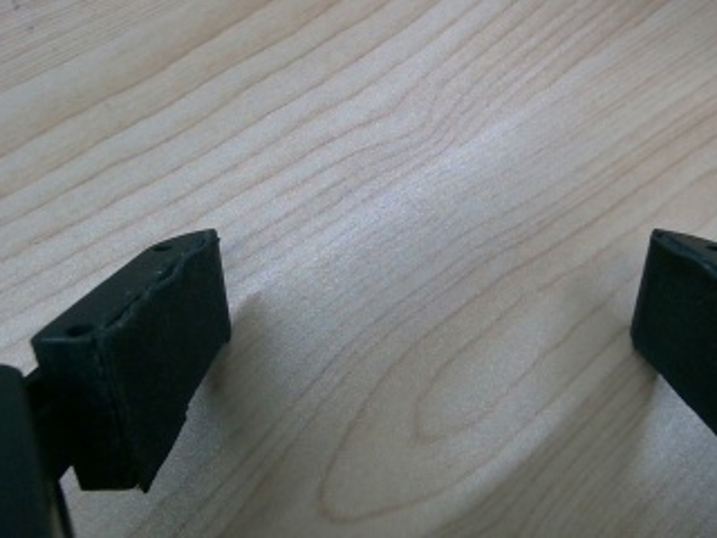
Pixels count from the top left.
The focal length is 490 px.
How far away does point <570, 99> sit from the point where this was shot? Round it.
12 cm

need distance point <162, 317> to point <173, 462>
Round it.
4 cm

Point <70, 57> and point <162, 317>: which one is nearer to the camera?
Point <162, 317>

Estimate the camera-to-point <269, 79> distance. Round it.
13 cm

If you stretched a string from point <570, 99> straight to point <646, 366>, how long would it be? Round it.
7 cm

